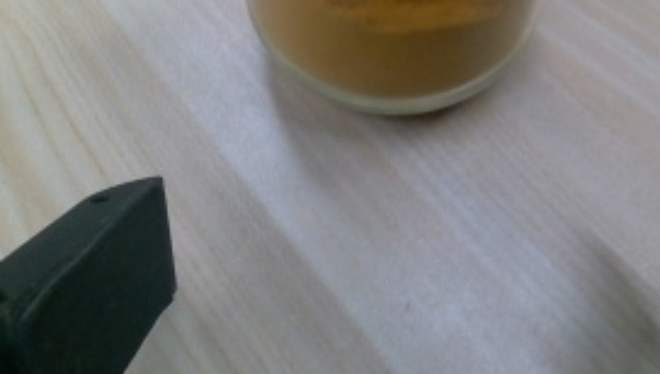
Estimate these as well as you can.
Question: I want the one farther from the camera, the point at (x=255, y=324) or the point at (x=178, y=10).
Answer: the point at (x=178, y=10)

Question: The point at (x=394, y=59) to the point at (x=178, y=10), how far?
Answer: roughly 0.061m

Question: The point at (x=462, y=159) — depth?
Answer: roughly 0.103m

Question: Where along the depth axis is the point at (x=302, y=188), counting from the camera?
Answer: roughly 0.103m

